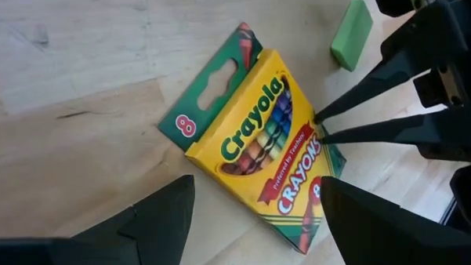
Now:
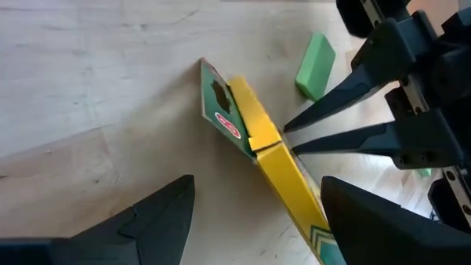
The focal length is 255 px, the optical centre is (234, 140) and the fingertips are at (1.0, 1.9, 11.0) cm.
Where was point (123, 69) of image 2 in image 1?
[176, 25]
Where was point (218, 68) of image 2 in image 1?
[257, 31]
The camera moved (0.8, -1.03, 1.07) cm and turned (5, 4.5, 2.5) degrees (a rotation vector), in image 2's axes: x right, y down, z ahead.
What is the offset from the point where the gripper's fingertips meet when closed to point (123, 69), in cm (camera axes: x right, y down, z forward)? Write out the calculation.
In image 1: (176, 25)
Lens distortion: small
Corrected for the turn = (176, 25) rotated by (-5, -4.5, -2.5) degrees = (152, 52)
Parallax in x = 152 - 123 = 29 px
Pixels from centre = 152 - 234 = -82 px
Depth = (focal length * move right - pixels from centre * move ahead) / parallax = (255 * 0.8 - (-82) * 1.07) / 29 = (204 - (-87.74)) / 29 = 291.74 / 29 = 10.1 cm
Right of the camera = (x - centre x) * depth / focal length = (123 - 234) * 10.1 / 255 = -4.4 cm
Down from the camera = (y - centre y) * depth / focal length = (69 - 140) * 10.1 / 255 = -2.8 cm
Offset = (right, down, depth) - fingertips = (-4.4, -2.8, 10.1) - (1.0, 1.9, 11.0) = (-5.4, -4.7, -0.9) cm
Is that point where the fingertips would close? no
